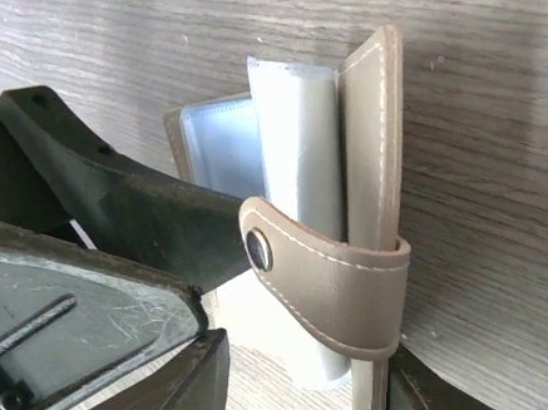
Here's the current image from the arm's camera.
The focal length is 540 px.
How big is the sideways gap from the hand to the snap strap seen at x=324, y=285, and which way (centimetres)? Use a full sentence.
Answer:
Taken left-right from the claw, the snap strap seen at x=324, y=285 is located 0.6 cm to the right.
